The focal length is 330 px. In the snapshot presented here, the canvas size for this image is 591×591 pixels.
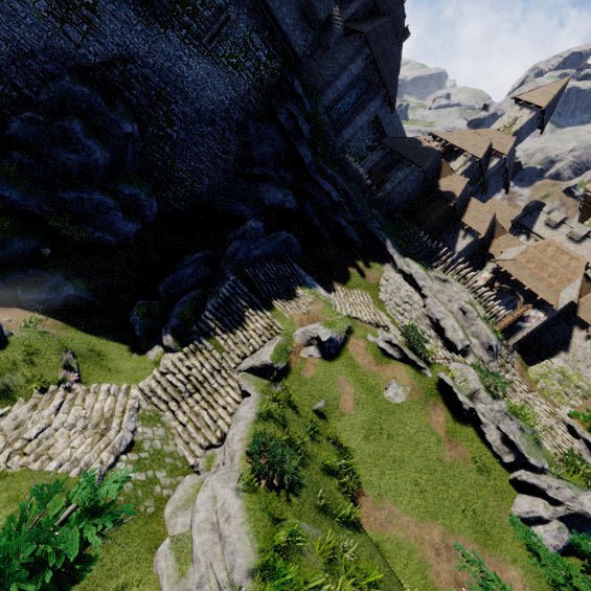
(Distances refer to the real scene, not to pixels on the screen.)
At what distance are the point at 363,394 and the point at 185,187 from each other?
723 inches

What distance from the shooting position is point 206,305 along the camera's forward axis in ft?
56.2

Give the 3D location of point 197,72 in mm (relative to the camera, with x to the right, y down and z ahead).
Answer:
(-6100, -13772, 19993)

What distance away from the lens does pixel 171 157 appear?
72.5 ft

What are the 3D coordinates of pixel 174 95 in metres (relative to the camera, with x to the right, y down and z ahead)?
(-7.51, -12.33, 19.96)

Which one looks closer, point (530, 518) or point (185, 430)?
point (185, 430)

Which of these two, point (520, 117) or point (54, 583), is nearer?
point (54, 583)

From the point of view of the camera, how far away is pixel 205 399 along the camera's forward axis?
13915 mm

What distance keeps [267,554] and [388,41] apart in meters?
31.8

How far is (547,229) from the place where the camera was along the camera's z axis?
42.9 metres

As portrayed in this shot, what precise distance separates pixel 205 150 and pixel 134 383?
16.9m

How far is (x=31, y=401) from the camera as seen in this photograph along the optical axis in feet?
35.6

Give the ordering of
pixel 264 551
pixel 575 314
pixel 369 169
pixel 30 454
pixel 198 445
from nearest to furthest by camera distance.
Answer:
pixel 264 551
pixel 30 454
pixel 198 445
pixel 575 314
pixel 369 169

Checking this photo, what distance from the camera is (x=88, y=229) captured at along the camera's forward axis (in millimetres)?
17630

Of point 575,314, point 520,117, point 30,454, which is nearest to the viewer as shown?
point 30,454

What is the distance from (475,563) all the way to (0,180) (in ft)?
71.0

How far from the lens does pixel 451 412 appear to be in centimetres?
1705

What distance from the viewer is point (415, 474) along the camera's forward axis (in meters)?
14.4

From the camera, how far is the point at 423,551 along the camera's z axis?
1228cm

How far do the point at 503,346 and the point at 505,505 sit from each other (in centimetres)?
1465

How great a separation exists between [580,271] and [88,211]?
35589 millimetres

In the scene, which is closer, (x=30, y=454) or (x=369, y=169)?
(x=30, y=454)

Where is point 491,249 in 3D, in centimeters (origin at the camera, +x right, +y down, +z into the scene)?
(1960, -470, 3425)
